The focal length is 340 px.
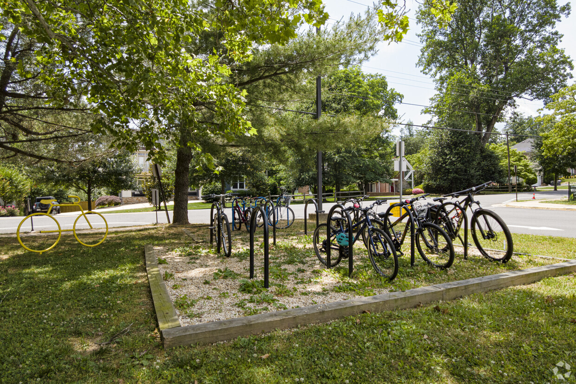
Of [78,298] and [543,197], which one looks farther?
[543,197]

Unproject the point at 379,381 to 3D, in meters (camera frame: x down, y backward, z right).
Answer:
(1.33, -2.39, 0.64)

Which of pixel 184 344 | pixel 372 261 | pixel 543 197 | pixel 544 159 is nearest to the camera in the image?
pixel 184 344

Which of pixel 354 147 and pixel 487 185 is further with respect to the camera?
pixel 354 147

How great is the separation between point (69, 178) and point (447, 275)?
2550cm

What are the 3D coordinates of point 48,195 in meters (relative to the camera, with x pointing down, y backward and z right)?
(0.31, -28.92, -20.26)

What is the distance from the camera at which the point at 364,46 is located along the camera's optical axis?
8.95m

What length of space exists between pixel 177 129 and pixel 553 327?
8356mm

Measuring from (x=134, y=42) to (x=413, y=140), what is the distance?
2788 inches

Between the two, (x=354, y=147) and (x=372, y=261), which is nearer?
(x=372, y=261)

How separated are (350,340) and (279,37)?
13.1 ft

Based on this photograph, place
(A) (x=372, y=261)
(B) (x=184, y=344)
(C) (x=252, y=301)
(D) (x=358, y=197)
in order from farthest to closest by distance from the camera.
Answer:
(D) (x=358, y=197), (A) (x=372, y=261), (C) (x=252, y=301), (B) (x=184, y=344)

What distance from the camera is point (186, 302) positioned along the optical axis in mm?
3867

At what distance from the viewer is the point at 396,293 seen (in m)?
3.81

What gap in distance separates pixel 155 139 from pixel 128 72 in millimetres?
1367

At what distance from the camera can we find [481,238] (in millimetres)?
7742

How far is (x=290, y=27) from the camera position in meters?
4.83

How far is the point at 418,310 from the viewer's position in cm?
357

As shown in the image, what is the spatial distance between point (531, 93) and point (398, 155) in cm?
2998

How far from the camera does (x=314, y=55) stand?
28.8 ft

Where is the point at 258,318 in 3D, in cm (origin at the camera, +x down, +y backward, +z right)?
(118, -319, -27)

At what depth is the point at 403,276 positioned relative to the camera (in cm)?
479

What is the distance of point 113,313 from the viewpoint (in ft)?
12.0
